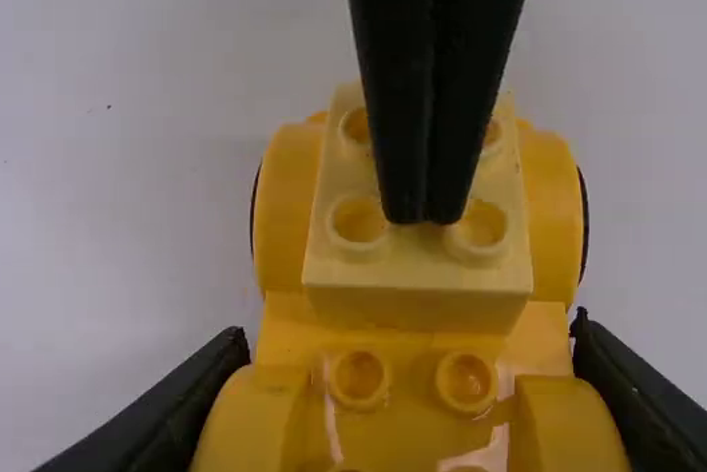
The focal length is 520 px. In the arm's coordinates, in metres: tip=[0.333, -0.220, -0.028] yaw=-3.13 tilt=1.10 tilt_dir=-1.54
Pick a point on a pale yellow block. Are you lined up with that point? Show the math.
Pale yellow block: pixel (418, 269)
Spot straight below the gripper: (411, 353)
Gap right in the picture ≈ 0.003 m
Gap up in the picture ≈ 0.003 m
Picture right, in the arm's axes = (cos(yaw), sin(yaw)) = (cos(-3.13), sin(-3.13)) = (-1.000, -0.012)
Picture up, in the arm's axes = (-sin(yaw), cos(yaw)) = (0.012, -1.000)
Move = gap right × picture right + gap up × picture up = 0.003 × (-1.000, -0.012) + 0.003 × (0.012, -1.000) = (-0.003, -0.003) m
New position = tip + move = (0.333, -0.220) + (-0.003, -0.003) = (0.330, -0.223) m
Distance to move = √((-0.003)² + (-0.003)²) = 0.004 m
Lined up (within 0.02 m)? 0.004 < 0.02, so yes
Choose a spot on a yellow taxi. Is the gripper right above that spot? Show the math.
Yellow taxi: pixel (416, 356)
Spot straight below the gripper: (411, 353)
Gap right in the picture ≈ 0.002 m
Gap up in the picture ≈ -0.005 m
Picture right, in the arm's axes = (cos(yaw), sin(yaw)) = (cos(-3.13), sin(-3.13)) = (-1.000, -0.012)
Picture up, in the arm's axes = (-sin(yaw), cos(yaw)) = (0.012, -1.000)
Move = gap right × picture right + gap up × picture up = 0.002 × (-1.000, -0.012) + (-0.005) × (0.012, -1.000) = (-0.002, 0.005) m
New position = tip + move = (0.333, -0.220) + (-0.002, 0.005) = (0.331, -0.215) m
Distance to move = √((-0.002)² + 0.005²) = 0.005 m
Lined up (within 0.02 m)? 0.005 < 0.02, so yes
